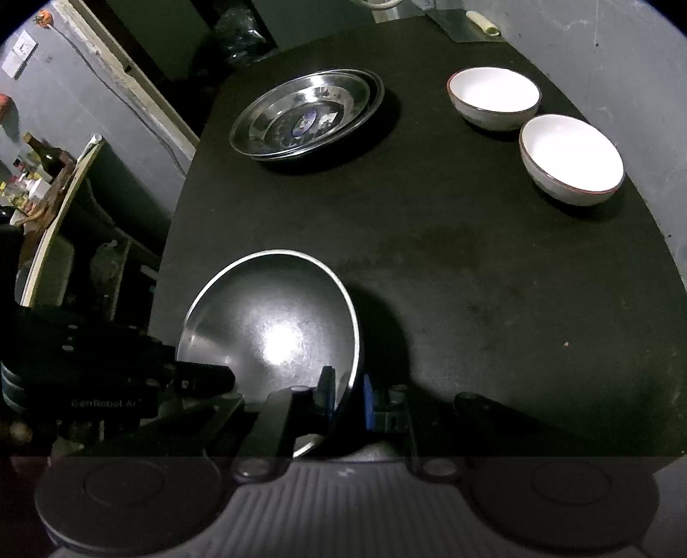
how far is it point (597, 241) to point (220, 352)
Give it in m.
~0.271 metres.
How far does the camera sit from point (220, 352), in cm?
~19.1 centimetres.
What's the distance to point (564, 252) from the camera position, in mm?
~182 millimetres.
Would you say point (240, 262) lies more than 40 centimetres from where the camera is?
No.
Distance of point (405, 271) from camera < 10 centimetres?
No.
